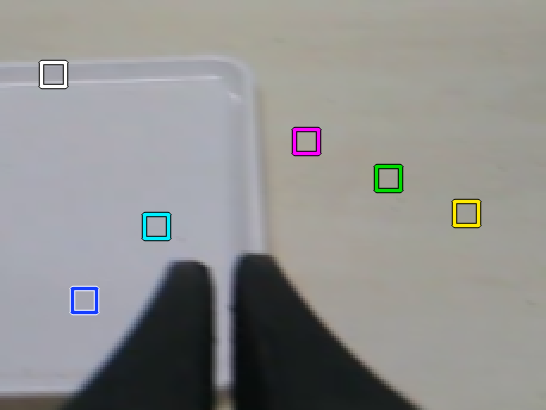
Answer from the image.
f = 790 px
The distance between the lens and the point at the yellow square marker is 41.7 centimetres.
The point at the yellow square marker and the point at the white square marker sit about 27.0 centimetres from each other.
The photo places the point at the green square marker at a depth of 43.6 centimetres.
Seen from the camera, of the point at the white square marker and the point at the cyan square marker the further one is the point at the white square marker.
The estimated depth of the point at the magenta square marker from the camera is 45.9 centimetres.
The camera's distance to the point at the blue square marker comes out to 36.2 centimetres.
